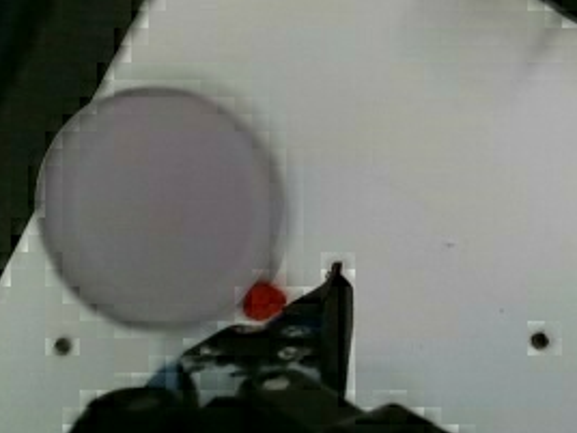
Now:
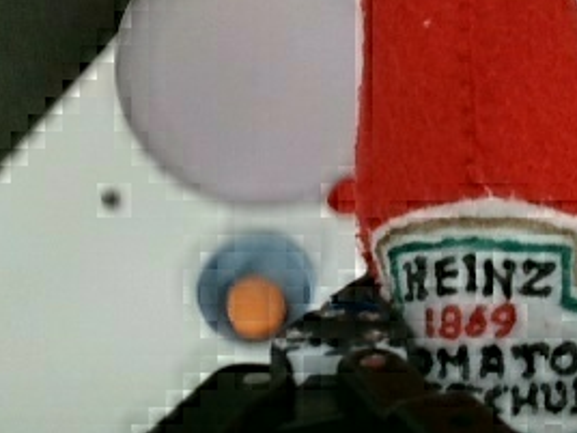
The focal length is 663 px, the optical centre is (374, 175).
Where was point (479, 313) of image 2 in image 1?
out of view
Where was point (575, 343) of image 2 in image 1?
out of view
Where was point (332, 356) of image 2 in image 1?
on the gripper
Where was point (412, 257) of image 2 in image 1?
moved
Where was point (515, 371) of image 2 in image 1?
out of view
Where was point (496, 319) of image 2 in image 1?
out of view
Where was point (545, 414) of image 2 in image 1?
out of view
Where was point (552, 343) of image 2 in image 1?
out of view
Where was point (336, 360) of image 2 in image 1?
on the gripper
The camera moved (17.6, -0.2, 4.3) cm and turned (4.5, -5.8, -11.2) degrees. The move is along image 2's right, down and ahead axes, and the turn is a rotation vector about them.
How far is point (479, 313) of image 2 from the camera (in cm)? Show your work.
Same point in image 1: out of view, so can't triangulate
Depth ≈ 13.2 cm
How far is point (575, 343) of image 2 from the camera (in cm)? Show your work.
Same point in image 1: out of view, so can't triangulate
Depth ≈ 13.3 cm
